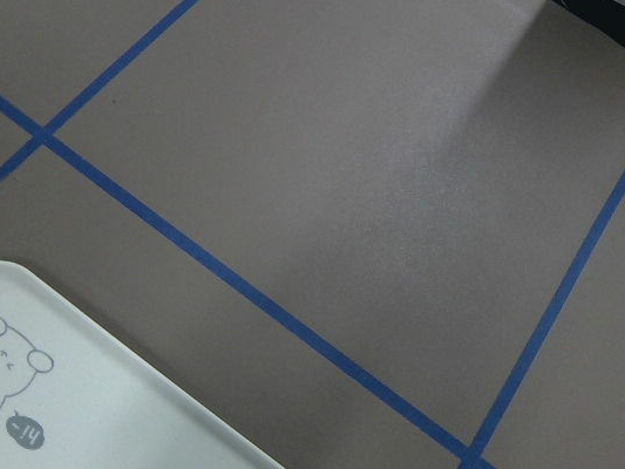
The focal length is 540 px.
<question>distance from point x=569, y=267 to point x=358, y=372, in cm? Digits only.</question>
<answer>19.1</answer>
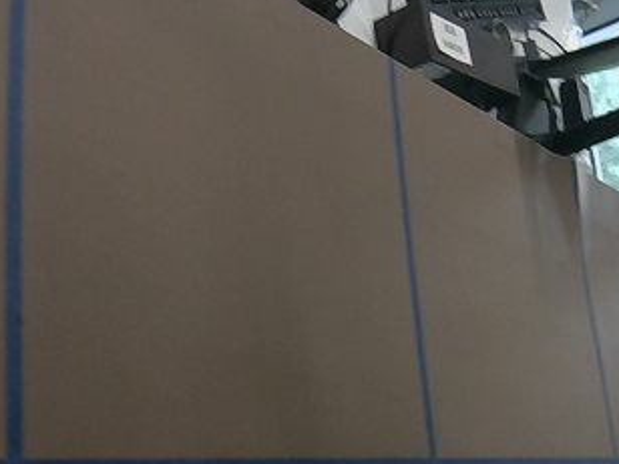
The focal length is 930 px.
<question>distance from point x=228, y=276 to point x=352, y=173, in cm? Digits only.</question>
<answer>19.8</answer>
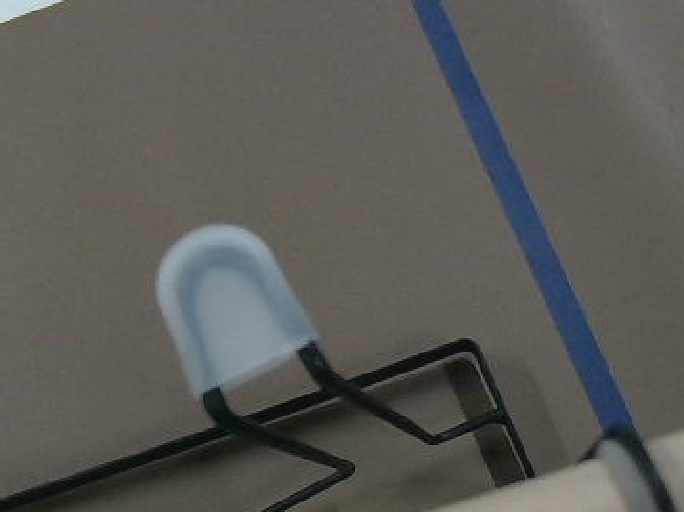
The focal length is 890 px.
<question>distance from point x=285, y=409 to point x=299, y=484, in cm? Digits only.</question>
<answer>2.5</answer>
